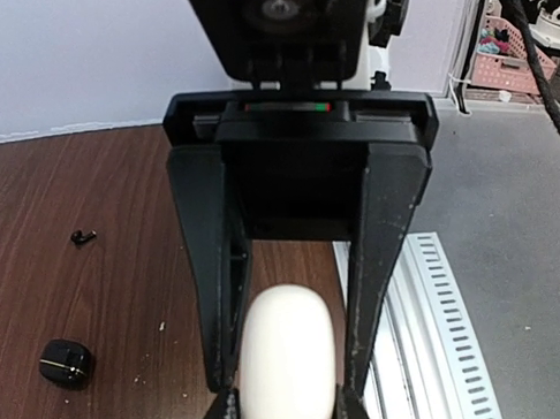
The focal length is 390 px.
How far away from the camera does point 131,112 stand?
2.156 feet

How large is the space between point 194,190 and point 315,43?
0.062 metres

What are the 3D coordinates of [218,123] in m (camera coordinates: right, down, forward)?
(-0.021, -0.029, 0.130)

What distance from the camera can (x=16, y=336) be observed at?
1.125 ft

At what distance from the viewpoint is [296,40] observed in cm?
7.8

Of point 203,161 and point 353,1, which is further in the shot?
point 203,161

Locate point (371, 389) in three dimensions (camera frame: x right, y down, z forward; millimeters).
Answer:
(82, 162, 317)

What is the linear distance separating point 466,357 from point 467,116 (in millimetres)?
452

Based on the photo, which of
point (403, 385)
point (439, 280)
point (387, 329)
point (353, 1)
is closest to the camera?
point (353, 1)

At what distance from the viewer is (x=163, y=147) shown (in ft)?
1.854

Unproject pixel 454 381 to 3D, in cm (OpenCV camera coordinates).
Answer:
(16.3, 16.2, 31.4)

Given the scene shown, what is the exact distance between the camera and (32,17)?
50.2 cm

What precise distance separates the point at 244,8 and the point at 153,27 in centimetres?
57.6

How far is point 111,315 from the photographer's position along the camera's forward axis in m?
0.369

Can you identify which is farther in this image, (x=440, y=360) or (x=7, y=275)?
(x=7, y=275)

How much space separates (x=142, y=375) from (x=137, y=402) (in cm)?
2.7

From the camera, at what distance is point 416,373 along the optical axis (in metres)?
0.324

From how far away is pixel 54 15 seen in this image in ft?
1.664

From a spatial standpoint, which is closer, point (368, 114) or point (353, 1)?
point (353, 1)

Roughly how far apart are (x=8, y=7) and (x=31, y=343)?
0.536 m

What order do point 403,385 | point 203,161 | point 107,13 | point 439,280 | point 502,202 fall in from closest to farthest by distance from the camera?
1. point 203,161
2. point 403,385
3. point 439,280
4. point 502,202
5. point 107,13

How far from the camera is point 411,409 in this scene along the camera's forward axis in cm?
30.3

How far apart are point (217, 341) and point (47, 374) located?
0.988ft
